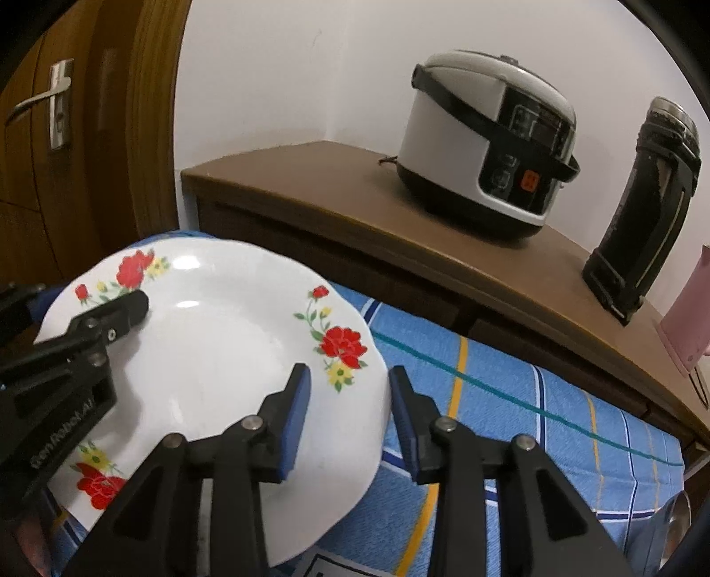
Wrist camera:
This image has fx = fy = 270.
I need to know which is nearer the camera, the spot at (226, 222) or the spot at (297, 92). The spot at (226, 222).
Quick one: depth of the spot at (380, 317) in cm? 20.4 centimeters.
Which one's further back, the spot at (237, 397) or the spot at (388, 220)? The spot at (388, 220).
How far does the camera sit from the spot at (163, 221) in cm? 27.4 centimeters.
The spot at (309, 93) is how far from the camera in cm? 40.3 centimeters.
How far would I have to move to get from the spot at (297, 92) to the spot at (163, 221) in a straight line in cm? 32.7 centimeters.
